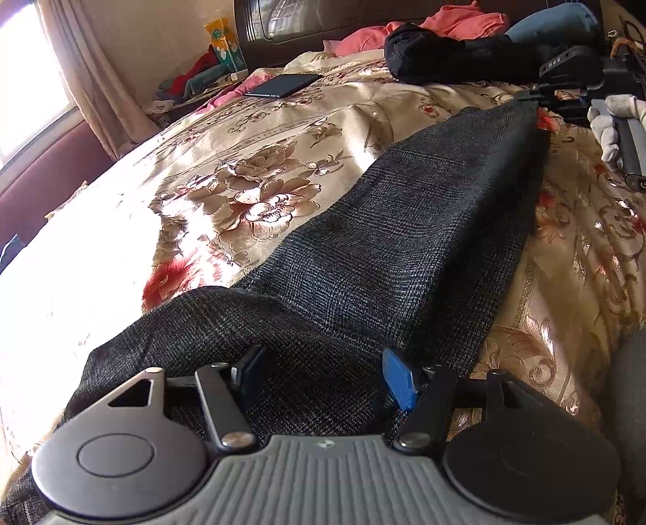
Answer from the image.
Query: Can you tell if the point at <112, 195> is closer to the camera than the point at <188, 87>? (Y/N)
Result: Y.
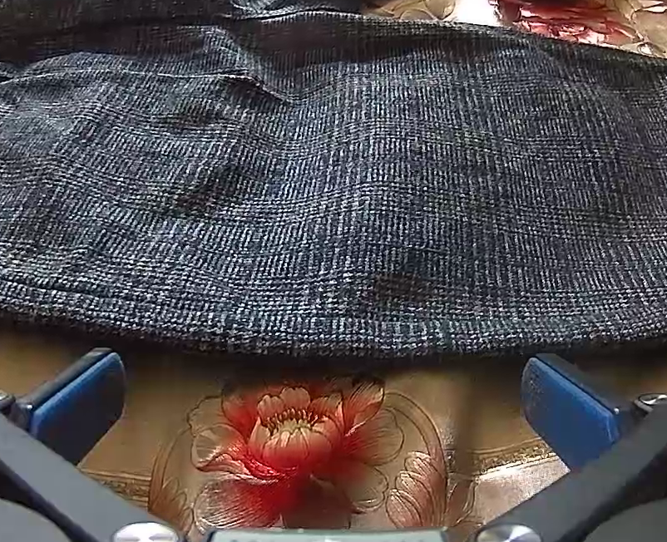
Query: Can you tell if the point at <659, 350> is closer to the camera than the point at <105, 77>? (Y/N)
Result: Y.
